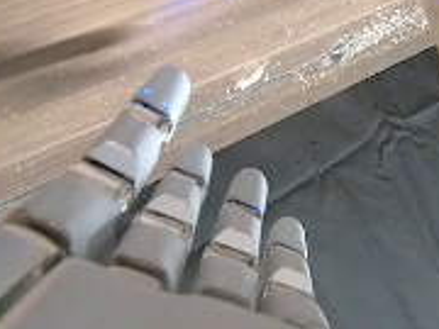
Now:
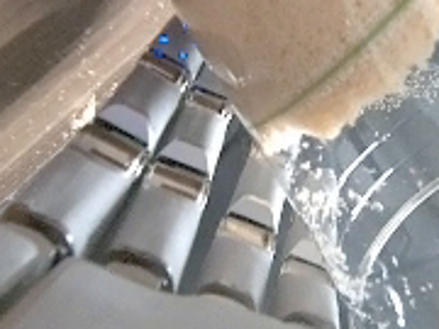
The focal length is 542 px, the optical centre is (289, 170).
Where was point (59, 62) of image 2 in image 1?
out of view
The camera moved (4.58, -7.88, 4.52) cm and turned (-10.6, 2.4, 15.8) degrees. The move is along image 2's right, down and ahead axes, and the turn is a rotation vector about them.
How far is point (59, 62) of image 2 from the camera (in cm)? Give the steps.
Match in image 1: out of view, so can't triangulate
Depth by eye ~ 18.4 cm
